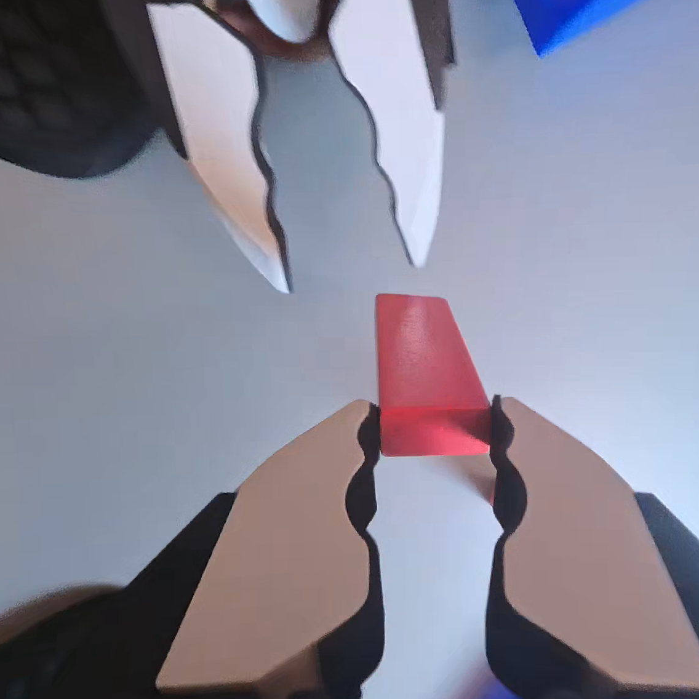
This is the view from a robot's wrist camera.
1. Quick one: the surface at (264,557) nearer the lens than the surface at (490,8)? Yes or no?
Yes.
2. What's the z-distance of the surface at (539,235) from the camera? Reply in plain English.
The surface at (539,235) sits about 281 mm away.
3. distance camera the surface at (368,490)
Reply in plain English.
Roughly 99 mm.
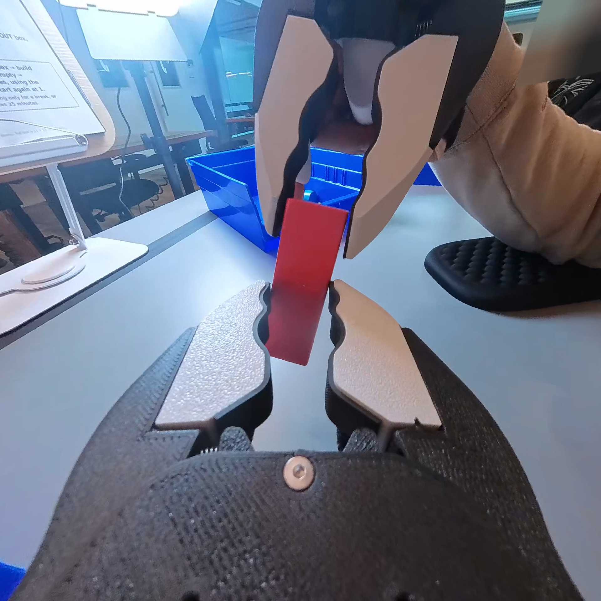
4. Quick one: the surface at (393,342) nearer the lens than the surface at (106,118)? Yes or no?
Yes.
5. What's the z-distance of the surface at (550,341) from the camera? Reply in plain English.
The surface at (550,341) sits about 225 mm away.
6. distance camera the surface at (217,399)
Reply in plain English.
Roughly 68 mm.
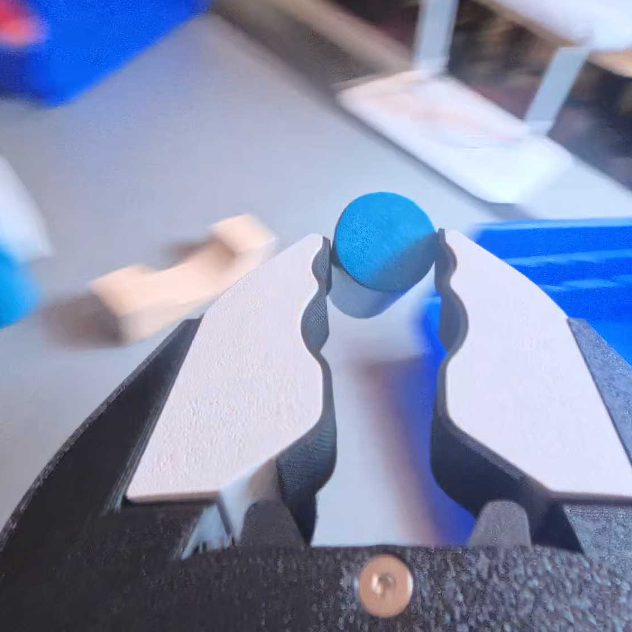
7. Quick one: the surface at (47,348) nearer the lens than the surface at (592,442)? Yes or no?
No.
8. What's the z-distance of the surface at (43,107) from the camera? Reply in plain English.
The surface at (43,107) sits about 386 mm away.
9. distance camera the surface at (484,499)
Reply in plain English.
Roughly 71 mm.
